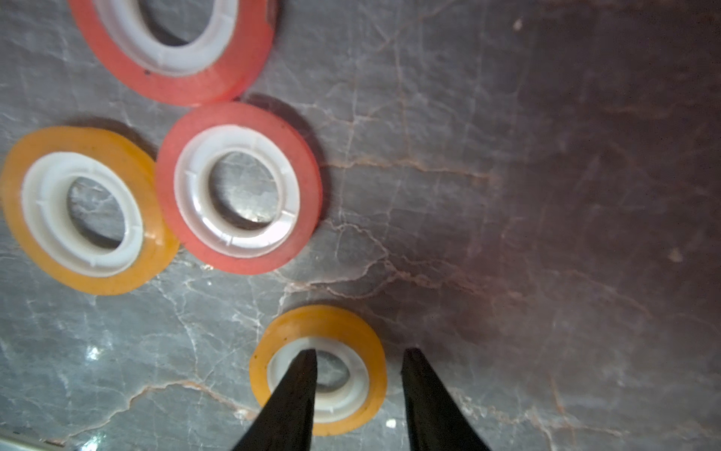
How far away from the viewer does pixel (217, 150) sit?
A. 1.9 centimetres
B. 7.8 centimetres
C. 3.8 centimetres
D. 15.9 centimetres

B. 7.8 centimetres

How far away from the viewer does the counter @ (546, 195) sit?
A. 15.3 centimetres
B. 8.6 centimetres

B. 8.6 centimetres

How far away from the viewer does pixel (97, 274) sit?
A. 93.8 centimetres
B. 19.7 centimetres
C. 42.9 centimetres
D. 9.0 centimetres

D. 9.0 centimetres

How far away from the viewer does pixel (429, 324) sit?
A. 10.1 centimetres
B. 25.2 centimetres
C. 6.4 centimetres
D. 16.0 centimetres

A. 10.1 centimetres

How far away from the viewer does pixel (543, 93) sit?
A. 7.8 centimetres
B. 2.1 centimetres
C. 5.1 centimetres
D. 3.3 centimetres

A. 7.8 centimetres

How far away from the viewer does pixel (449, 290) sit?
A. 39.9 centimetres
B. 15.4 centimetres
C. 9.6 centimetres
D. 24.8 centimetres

C. 9.6 centimetres

